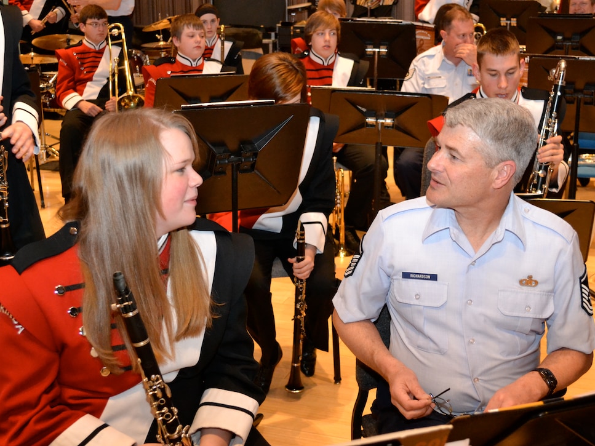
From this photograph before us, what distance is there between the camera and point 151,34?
8.51 meters

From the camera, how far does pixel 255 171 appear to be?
2502mm

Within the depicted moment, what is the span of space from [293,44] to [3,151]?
154 inches

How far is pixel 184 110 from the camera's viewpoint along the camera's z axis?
7.33 feet

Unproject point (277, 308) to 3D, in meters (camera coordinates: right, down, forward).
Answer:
(-0.11, 0.47, 3.77)

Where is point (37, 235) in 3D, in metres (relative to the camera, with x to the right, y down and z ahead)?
(-0.93, 0.05, 2.44)

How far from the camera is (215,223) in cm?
174

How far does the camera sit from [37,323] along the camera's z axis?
1.45 metres

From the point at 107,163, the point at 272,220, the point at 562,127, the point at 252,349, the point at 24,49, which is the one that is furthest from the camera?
the point at 24,49

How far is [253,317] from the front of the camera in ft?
9.58

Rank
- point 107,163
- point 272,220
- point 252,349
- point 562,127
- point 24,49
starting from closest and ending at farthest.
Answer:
point 107,163
point 252,349
point 272,220
point 562,127
point 24,49

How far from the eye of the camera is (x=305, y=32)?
5.24 meters

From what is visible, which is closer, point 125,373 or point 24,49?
point 125,373

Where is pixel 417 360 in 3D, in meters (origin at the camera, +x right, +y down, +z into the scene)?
(0.33, 0.38, 1.86)

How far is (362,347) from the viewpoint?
1.87 m

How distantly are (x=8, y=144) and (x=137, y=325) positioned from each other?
4.37 ft

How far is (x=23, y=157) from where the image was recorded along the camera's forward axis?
7.63 ft

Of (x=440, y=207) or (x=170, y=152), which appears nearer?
(x=170, y=152)

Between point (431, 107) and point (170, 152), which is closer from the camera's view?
point (170, 152)

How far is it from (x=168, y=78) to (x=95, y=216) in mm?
2219

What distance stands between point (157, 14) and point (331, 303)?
290 inches

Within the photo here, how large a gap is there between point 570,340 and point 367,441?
0.99 meters

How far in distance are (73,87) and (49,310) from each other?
14.6 feet
